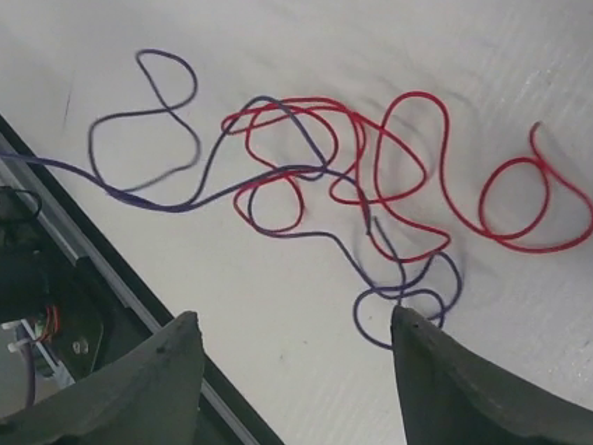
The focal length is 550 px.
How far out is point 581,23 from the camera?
186 millimetres

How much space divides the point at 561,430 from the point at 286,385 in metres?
0.24

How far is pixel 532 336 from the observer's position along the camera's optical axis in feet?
0.67

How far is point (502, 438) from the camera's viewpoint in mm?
67

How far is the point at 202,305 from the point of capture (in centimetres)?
33.5

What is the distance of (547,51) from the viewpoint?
0.636ft

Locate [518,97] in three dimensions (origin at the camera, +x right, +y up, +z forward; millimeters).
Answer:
(81, 46, 202)

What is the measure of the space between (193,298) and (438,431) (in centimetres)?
25.8

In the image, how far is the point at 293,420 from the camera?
0.29 metres

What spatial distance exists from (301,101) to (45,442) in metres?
0.22

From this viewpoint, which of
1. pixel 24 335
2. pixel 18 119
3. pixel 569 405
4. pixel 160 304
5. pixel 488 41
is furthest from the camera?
pixel 24 335

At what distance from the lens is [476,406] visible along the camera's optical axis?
80 millimetres

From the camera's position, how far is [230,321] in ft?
1.05

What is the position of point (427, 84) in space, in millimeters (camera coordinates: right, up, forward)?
(53, 56, 225)

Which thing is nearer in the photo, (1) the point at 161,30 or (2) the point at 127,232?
(1) the point at 161,30

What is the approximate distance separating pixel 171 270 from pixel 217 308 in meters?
0.05

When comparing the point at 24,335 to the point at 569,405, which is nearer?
the point at 569,405
